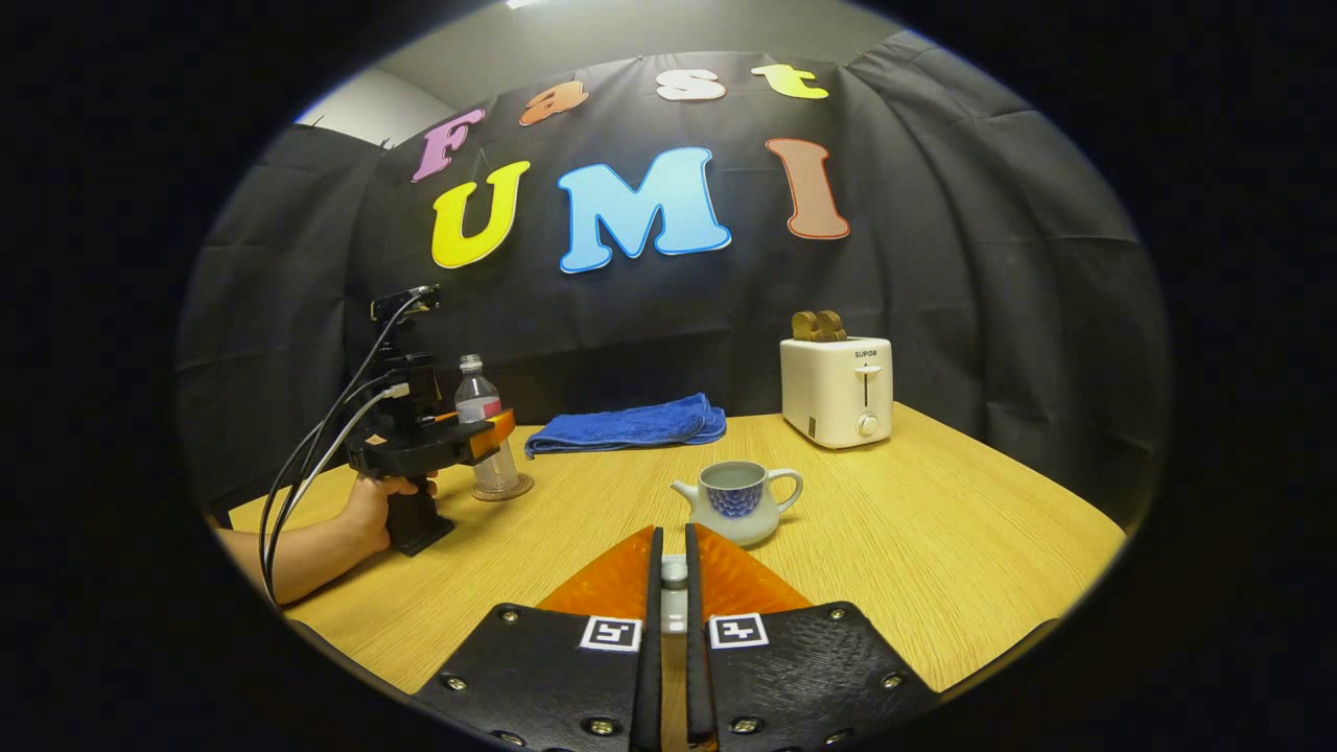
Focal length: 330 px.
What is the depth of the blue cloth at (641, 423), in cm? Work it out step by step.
Real size ≈ 35.0 cm
Endpoints: (537, 432), (724, 416)
Apparent size = √((724 − 537)² + (432 − 416)²) = 188 px
Distance from the camera = focal length × real size ÷ apparent size = 330 × 35.0 ÷ 188 = 61.4 cm
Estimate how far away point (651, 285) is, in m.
0.635
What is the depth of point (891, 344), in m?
0.606
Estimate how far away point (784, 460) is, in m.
0.429
